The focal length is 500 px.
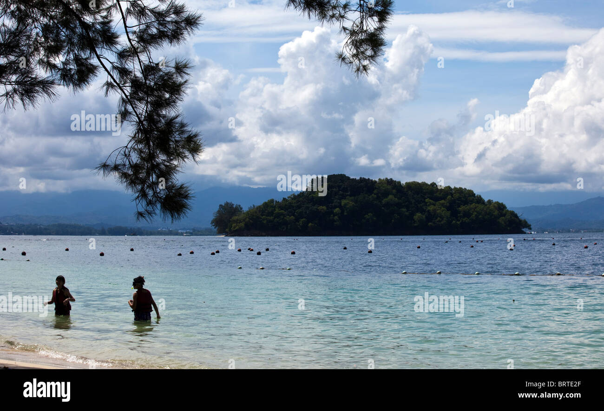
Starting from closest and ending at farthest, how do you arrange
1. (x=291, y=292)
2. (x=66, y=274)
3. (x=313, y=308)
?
(x=313, y=308), (x=291, y=292), (x=66, y=274)

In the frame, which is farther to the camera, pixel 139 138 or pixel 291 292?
pixel 291 292

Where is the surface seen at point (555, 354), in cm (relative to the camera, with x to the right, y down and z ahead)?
(608, 355, 1204)

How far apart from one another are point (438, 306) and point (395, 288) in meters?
6.44

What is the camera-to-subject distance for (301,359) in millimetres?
11469

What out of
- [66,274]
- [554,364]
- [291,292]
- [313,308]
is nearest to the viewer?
[554,364]

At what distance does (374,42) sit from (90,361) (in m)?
8.66

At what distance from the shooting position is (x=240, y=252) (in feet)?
232

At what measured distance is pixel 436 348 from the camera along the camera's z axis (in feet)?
41.4

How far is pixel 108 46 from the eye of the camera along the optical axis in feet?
31.6

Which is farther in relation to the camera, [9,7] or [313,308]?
[313,308]

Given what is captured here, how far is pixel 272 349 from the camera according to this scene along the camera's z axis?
1238cm

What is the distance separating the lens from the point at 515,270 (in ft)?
123

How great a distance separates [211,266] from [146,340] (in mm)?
32885

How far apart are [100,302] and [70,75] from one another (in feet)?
43.3

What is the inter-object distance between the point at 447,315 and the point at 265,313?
21.1 feet

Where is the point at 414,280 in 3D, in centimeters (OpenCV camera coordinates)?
(686, 456, 3075)

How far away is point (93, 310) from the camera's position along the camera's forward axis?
1873 centimetres

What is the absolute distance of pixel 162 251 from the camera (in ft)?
259

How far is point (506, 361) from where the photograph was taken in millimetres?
11406

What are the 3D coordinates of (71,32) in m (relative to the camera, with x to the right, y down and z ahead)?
(-4.53, -3.40, 9.88)

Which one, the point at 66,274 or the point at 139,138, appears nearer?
the point at 139,138

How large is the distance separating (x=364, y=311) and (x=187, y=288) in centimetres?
1200
